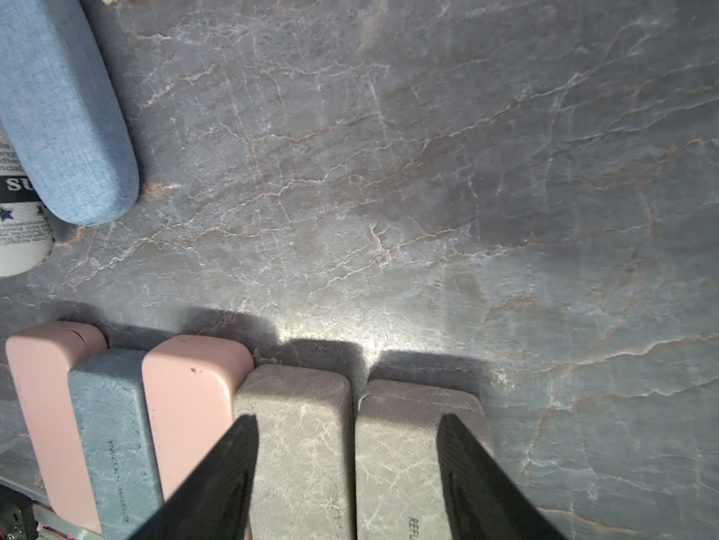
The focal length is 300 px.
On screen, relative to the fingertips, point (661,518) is lower.
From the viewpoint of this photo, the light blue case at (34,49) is 15.5 cm away.
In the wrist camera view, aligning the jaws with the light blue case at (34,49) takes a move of 16.1 cm to the left and 11.0 cm up.
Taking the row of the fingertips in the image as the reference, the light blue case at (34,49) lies above it.
